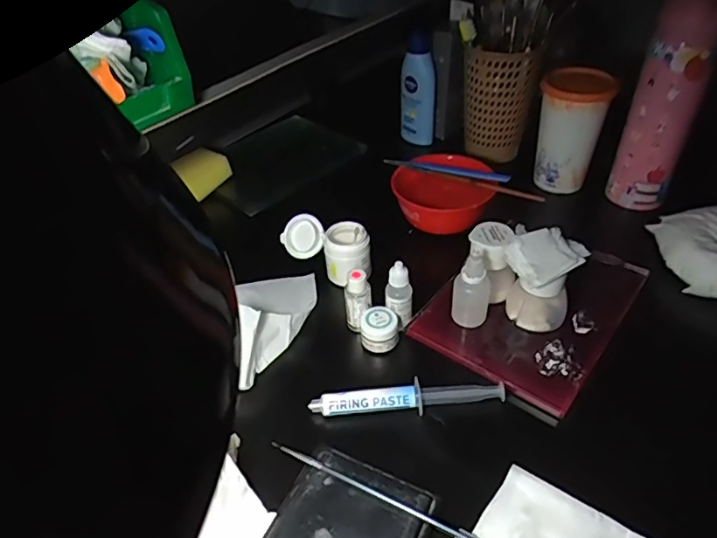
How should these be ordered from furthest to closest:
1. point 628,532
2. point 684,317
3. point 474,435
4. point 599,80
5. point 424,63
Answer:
1. point 424,63
2. point 599,80
3. point 684,317
4. point 474,435
5. point 628,532

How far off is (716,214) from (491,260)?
0.239m

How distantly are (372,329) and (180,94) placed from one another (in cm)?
23.9

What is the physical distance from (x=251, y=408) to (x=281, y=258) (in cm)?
18.7

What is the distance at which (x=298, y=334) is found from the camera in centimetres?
49.3

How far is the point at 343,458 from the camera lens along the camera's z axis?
0.387m

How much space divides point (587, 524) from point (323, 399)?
0.199 metres

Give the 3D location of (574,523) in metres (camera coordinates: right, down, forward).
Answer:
(0.138, 0.163, 0.347)

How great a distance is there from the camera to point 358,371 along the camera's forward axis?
0.502 metres

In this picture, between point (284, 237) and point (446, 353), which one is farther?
point (284, 237)

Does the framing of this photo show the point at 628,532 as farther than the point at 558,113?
No

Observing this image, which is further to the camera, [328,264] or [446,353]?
[328,264]

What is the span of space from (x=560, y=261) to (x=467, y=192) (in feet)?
0.549

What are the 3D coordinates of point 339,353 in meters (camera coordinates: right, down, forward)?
(-0.018, 0.080, 0.514)

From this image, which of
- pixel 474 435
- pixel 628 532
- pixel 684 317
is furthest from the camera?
pixel 684 317

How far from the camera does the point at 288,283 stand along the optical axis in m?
0.539

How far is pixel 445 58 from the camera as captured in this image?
675 millimetres

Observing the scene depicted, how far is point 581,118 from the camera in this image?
0.567 meters

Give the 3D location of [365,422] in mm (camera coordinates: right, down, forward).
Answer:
(5, 117, 416)

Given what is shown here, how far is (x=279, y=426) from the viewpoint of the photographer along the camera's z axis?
42.5 centimetres

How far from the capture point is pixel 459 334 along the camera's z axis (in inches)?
19.03

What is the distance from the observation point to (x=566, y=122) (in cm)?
57.7

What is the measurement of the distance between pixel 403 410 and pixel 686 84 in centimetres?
40.6
